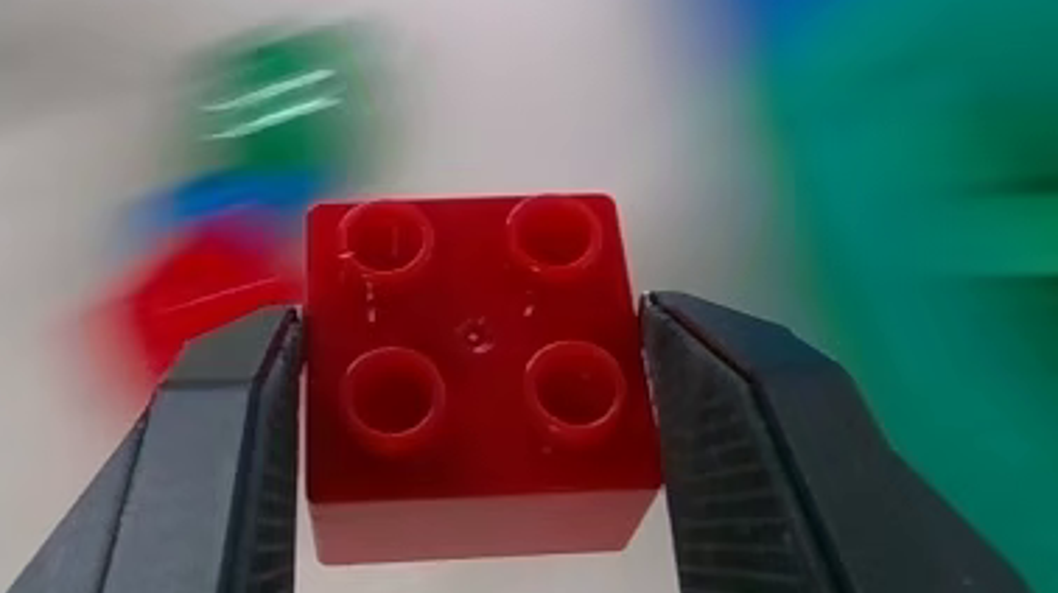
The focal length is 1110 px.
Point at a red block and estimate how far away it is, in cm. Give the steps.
Position in the image: (480, 370)
Opposite edges: (470, 197), (488, 554)
Size in pixels = √((488 − 470)² + (554 − 197)²) = 357 px
Actual size ≈ 3.4 cm
Distance = focal length × actual size ÷ size in pixels = 1110 × 3.4 ÷ 357 = 10.6 cm
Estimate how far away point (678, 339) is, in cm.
8.8
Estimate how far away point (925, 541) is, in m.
0.063
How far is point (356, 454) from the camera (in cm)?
9.6
